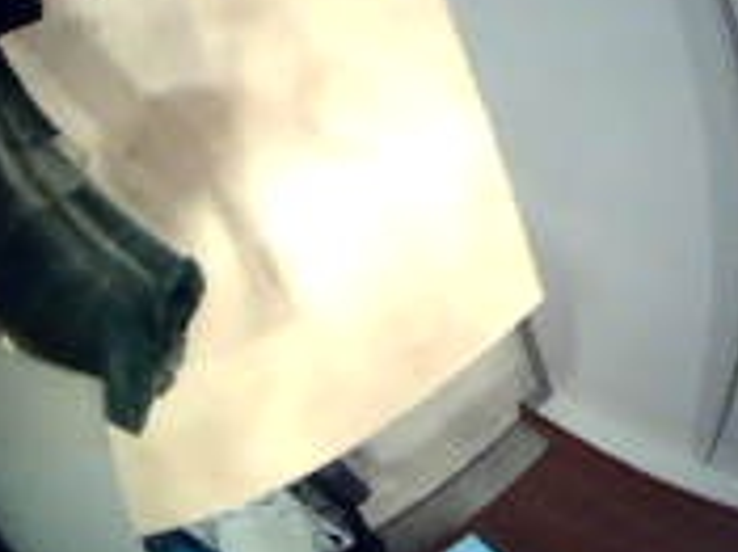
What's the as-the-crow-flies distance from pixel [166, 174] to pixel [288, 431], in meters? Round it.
Around 0.20 meters.
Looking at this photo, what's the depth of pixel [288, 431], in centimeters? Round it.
It's roughly 25 centimeters from the lens.
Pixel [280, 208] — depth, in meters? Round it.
The depth is 0.20 meters.
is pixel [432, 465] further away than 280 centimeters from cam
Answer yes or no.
No
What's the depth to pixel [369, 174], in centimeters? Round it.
Maybe 22 centimeters.
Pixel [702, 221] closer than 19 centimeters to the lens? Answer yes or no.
No
